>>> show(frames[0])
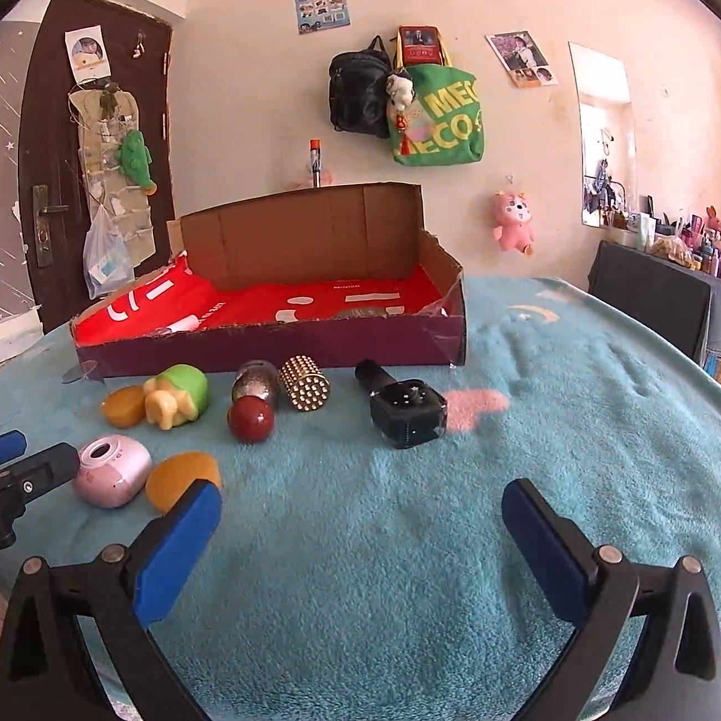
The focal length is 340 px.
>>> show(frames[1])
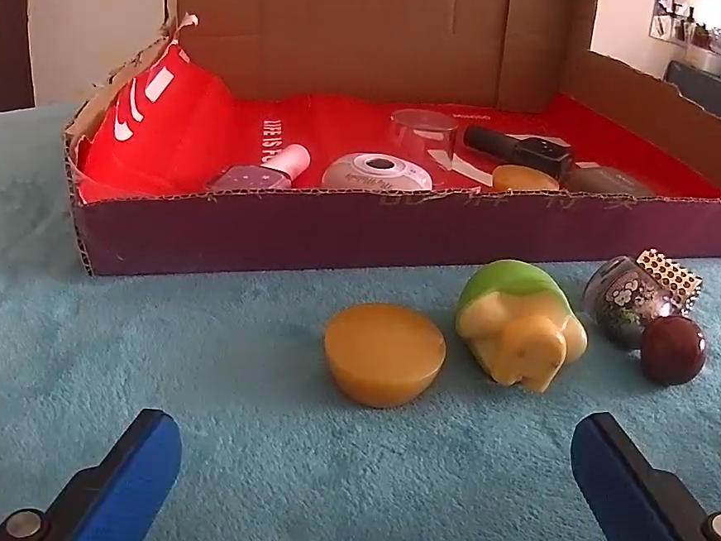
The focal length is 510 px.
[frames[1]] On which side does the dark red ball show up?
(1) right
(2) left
1

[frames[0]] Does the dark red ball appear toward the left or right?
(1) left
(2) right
1

